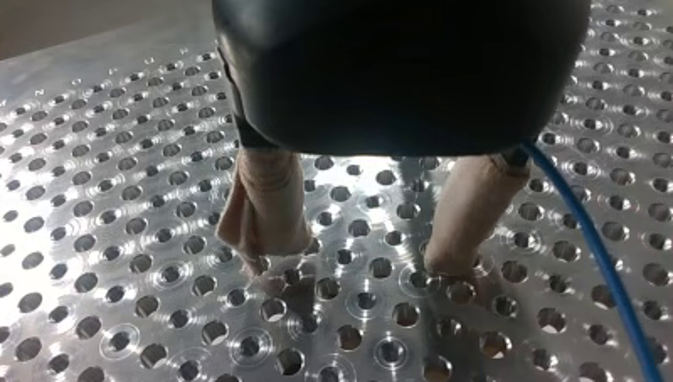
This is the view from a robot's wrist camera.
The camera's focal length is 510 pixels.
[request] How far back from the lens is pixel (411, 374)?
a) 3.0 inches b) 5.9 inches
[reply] b) 5.9 inches
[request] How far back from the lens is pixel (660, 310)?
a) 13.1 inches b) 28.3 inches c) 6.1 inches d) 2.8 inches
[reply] c) 6.1 inches
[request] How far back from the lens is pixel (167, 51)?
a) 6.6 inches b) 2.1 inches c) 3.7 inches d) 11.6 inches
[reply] d) 11.6 inches
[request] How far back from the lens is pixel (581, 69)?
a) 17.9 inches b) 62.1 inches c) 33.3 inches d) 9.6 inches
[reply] d) 9.6 inches
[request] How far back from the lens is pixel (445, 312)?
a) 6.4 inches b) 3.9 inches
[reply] a) 6.4 inches
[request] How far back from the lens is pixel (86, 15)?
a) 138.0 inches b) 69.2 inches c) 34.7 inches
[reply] b) 69.2 inches
